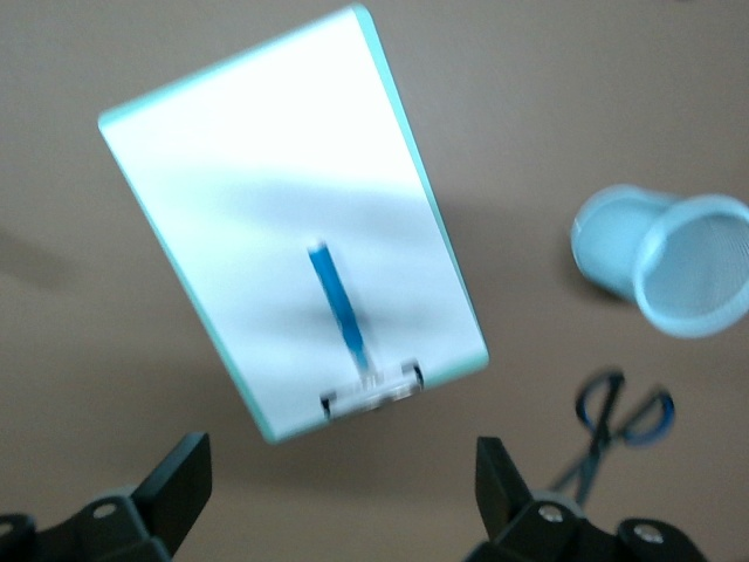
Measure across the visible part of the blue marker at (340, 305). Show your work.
Physical size ≈ 12.4 cm
Edges: (316, 245), (367, 371)
Size in the image = √((367 - 316)² + (371 - 245)²) = 136 px
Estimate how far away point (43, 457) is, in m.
0.424
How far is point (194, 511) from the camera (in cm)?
13.8
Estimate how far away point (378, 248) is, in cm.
38.0
